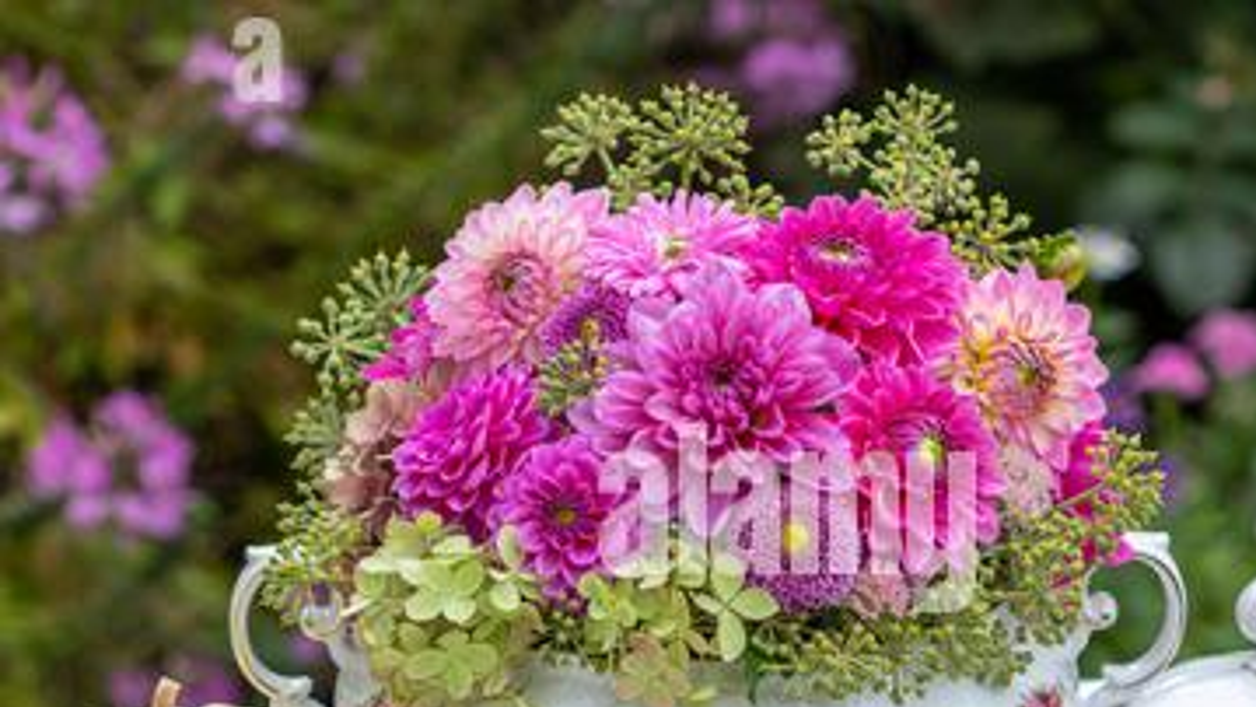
<question>What is the Euclidean distance between the tureen handle seen at <264, 677> and the pink dahlia bloom seen at <722, 376>?
Options: 0.44 metres | 0.26 metres</question>
<answer>0.26 metres</answer>
<question>What's the camera's distance to the tureen handle seen at <264, 677>?
Options: 0.72 metres | 1.39 metres</question>
<answer>1.39 metres</answer>
<question>If I'm looking through this camera, how far away is the flower arrangement seen at <708, 425>?
Options: 2.31 metres | 1.22 metres</question>
<answer>1.22 metres</answer>
<question>Need depth of the pink dahlia bloom seen at <722, 376> from the camera.
Options: 1.23 metres | 0.78 metres | 1.93 metres</question>
<answer>1.23 metres</answer>
<question>Distance of the surface at <785, 365> from the lens?
Options: 0.82 metres | 1.22 metres</question>
<answer>1.22 metres</answer>
<question>The surface at <1051, 495> is how far from the camera?
Options: 5.84 metres | 2.76 metres | 0.61 metres | 1.30 metres</question>
<answer>1.30 metres</answer>
